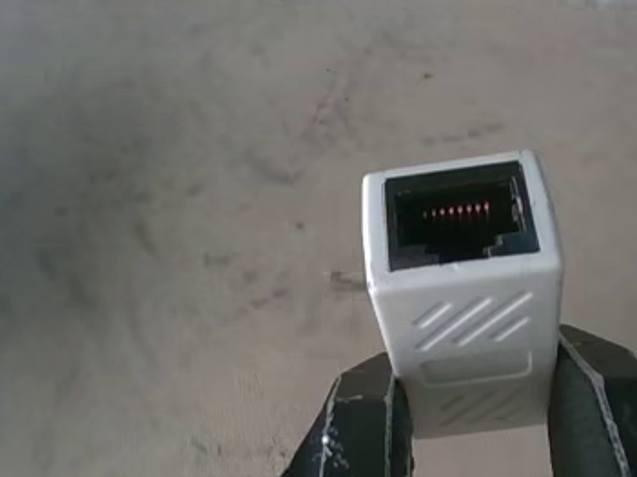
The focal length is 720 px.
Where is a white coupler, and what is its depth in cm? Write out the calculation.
Location: (463, 283)
Edge pixels: (373, 310), (562, 282)
Apparent span = sqrt((562 - 373)^2 + (310 - 282)^2) = 191 px
True span ≈ 2.1 cm
Depth = focal length * true span / apparent span = 720 * 2.1 / 191 = 7.9 cm
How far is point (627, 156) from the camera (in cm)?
14.4
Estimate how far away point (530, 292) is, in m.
0.080
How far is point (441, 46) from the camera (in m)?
0.169
